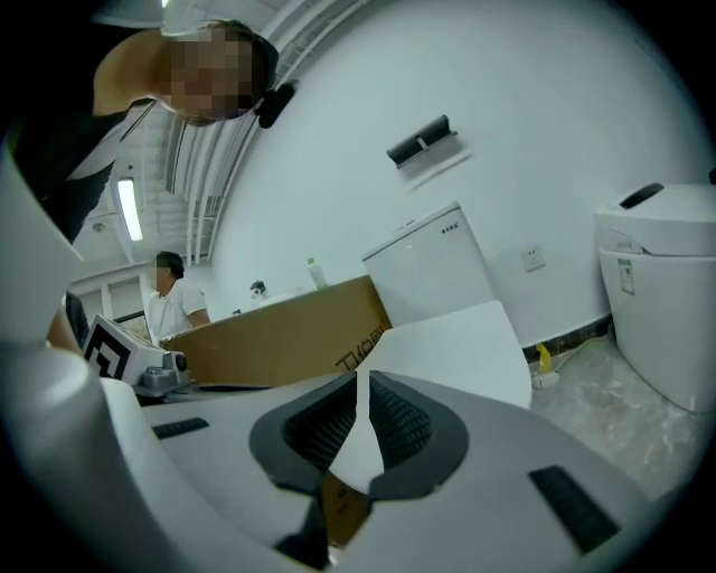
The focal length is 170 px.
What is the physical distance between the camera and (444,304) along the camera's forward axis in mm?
463

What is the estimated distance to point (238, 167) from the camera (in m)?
1.536

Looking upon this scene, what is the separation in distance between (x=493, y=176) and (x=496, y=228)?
20.6 centimetres

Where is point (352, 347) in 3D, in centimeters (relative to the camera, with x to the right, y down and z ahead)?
(-2.1, 16.9, 46.2)

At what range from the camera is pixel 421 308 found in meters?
0.506

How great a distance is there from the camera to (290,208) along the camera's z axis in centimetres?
112.8

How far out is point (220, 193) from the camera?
1779 mm

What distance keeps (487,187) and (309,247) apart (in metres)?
1.023

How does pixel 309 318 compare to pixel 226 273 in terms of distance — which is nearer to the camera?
pixel 309 318

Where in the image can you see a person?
(173, 296)

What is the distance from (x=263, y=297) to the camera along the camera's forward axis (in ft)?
5.489

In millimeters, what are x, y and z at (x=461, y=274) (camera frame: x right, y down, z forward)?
(275, -35, 421)

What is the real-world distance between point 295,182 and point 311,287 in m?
0.756

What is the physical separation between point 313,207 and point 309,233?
170 mm

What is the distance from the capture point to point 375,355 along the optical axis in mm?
433

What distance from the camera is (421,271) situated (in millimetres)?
482

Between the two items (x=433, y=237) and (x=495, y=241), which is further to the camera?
(x=495, y=241)

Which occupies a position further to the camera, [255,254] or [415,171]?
[255,254]
